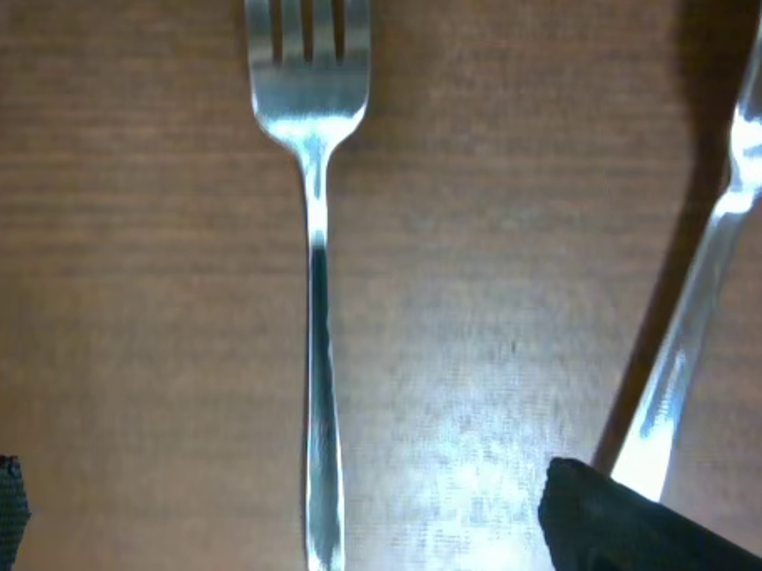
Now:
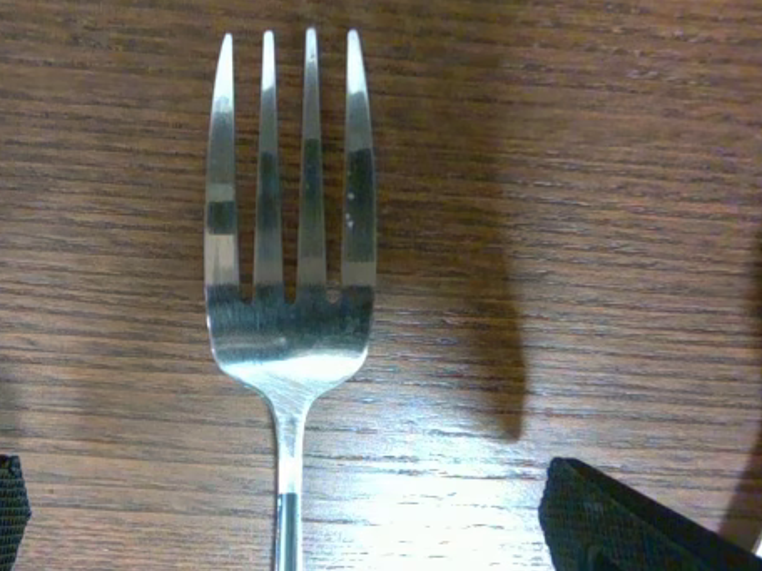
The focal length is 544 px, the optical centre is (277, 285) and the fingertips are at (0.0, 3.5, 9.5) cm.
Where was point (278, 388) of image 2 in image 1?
[303, 143]
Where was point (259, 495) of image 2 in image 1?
[295, 252]
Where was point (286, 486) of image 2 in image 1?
[314, 243]
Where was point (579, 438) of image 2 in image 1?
[547, 189]
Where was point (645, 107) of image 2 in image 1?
out of view
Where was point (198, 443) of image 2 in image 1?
[245, 210]
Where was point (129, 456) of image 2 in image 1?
[193, 226]
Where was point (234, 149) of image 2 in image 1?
out of view
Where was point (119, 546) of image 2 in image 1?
[189, 304]
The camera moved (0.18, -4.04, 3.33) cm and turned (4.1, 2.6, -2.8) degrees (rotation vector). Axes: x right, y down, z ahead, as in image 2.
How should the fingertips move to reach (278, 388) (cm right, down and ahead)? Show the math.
In image 1: (303, 143)
Lens distortion: small
With the camera's turn undone = (303, 143) rotated by (-4.1, -2.6, 2.8) degrees = (284, 185)
Shift in y = 185 - 388 = -203 px
Pixels from centre = 185 - 285 = -100 px
Depth = (focal length · move down - pixels from centre · move ahead) / shift = (544 · (-4.04) - (-100) · 3.33) / (-203) = (-2197.76 - (-333)) / (-203) = -1864.76 / (-203) = 9.2 cm
Right of the camera = (x - centre x) · depth / focal length = (278 - 277) · 9.2 / 544 = 0.0 cm
Down from the camera = (y - centre y) · depth / focal length = (388 - 285) · 9.2 / 544 = 1.7 cm
Offset = (right, down, depth) - fingertips = (0.0, 1.7, 9.2) - (0.0, 3.5, 9.5) = (0.0, -1.8, -0.3) cm
Is that point where the fingertips would close? maybe
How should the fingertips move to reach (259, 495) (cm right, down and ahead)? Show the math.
In image 1: (295, 252)
Lens distortion: small
With the camera's turn undone = (295, 252) rotated by (-4.1, -2.6, 2.8) degrees = (271, 291)
Shift in y = 291 - 495 = -204 px
Pixels from centre = 291 - 285 = 6 px
Depth = (focal length · move down - pixels from centre · move ahead) / shift = (544 · (-4.04) - 6 · 3.33) / (-204) = (-2197.76 - 19.98) / (-204) = -2217.74 / (-204) = 10.9 cm
Right of the camera = (x - centre x) · depth / focal length = (259 - 277) · 10.9 / 544 = -0.4 cm
Down from the camera = (y - centre y) · depth / focal length = (495 - 285) · 10.9 / 544 = 4.2 cm
Offset = (right, down, depth) - fingertips = (-0.4, 4.2, 10.9) - (0.0, 3.5, 9.5) = (-0.4, 0.7, 1.4) cm
Is that point where the fingertips would close? maybe
